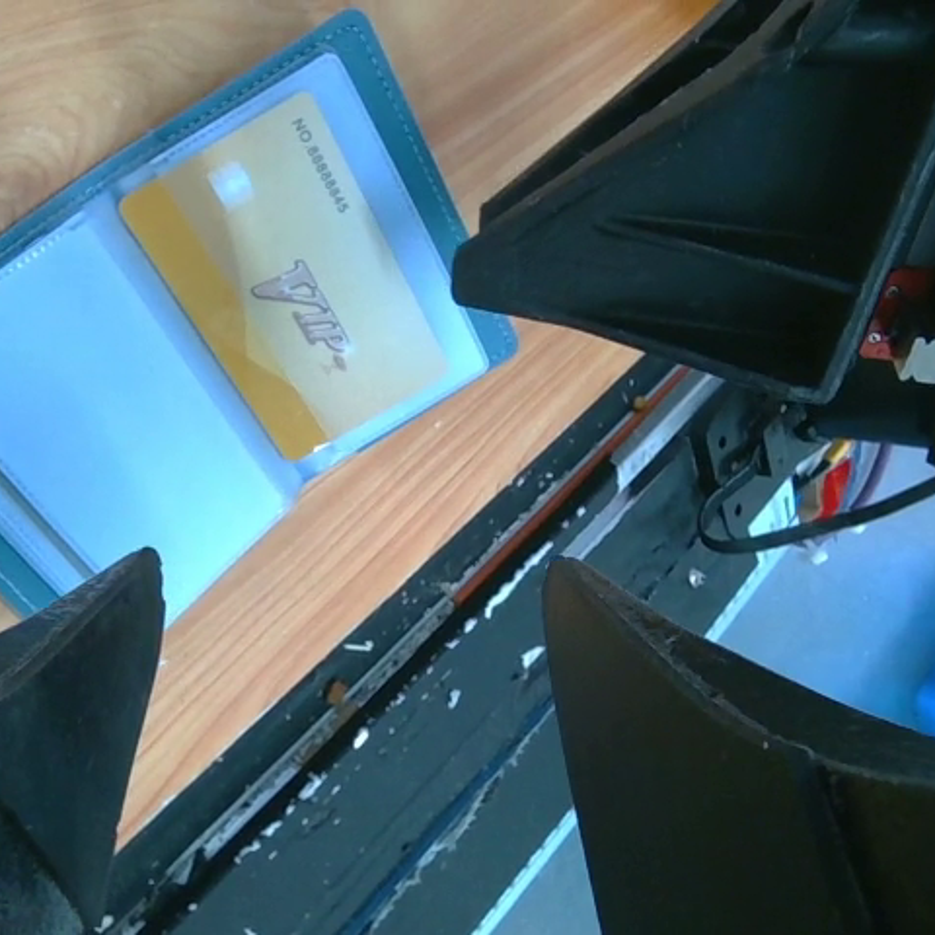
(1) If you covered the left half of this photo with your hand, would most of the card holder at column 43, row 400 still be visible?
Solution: no
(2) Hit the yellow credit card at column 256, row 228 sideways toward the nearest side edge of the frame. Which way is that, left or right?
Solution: left
